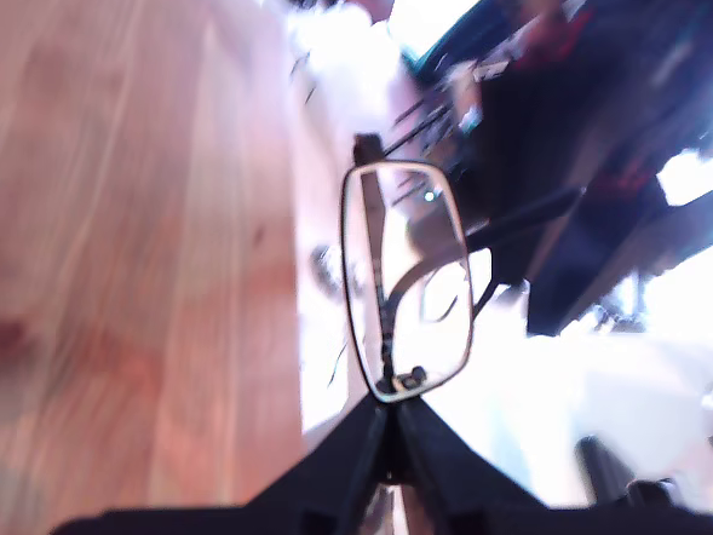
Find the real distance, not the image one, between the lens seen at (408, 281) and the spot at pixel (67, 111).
240 mm
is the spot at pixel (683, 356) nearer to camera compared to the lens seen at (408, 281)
Nope
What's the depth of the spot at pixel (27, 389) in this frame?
203 mm
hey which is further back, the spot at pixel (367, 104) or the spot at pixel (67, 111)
The spot at pixel (367, 104)
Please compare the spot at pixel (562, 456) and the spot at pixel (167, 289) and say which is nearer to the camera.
The spot at pixel (167, 289)
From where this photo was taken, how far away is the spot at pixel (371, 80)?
2777 mm
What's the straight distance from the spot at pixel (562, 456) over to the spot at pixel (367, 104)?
2283 mm
